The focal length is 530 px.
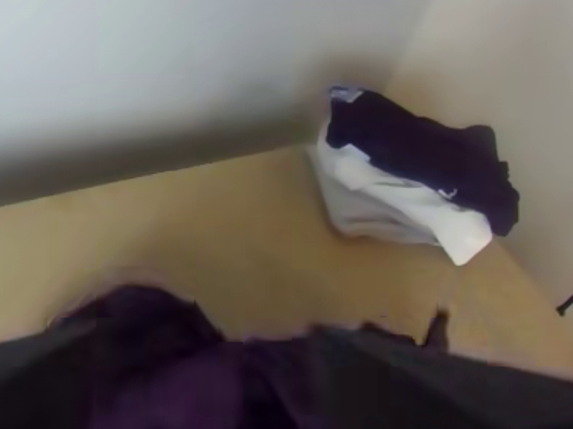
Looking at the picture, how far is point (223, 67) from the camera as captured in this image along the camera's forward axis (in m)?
0.858

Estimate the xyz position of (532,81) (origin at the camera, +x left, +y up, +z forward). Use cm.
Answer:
(-88.0, 45.3, 167.6)

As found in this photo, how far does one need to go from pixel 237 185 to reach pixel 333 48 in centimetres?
45.0

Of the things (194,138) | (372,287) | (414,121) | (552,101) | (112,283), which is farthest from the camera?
(552,101)

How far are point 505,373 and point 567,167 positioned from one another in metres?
1.935

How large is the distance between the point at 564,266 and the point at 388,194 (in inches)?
60.77

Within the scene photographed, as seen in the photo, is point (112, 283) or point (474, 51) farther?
point (474, 51)

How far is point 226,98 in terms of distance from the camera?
3.023 ft

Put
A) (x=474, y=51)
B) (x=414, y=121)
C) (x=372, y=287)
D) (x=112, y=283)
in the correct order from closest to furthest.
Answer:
1. (x=112, y=283)
2. (x=372, y=287)
3. (x=414, y=121)
4. (x=474, y=51)

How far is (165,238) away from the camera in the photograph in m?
0.579

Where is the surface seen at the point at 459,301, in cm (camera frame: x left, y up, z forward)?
(-24.5, -12.1, 70.8)

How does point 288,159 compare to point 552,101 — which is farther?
point 552,101

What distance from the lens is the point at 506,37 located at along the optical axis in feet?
4.738

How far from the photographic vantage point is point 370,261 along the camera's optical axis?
69.0 cm

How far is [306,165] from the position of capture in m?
0.783

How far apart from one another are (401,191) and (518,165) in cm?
136.4

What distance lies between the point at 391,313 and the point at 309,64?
54.8cm

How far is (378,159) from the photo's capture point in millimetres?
708

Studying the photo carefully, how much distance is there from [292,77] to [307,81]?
5.0 cm

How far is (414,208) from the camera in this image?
712 mm

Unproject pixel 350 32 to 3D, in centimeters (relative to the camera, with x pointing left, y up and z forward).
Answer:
(-13.4, 35.6, 99.5)

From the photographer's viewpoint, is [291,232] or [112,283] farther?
[291,232]

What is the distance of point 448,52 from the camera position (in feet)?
4.236
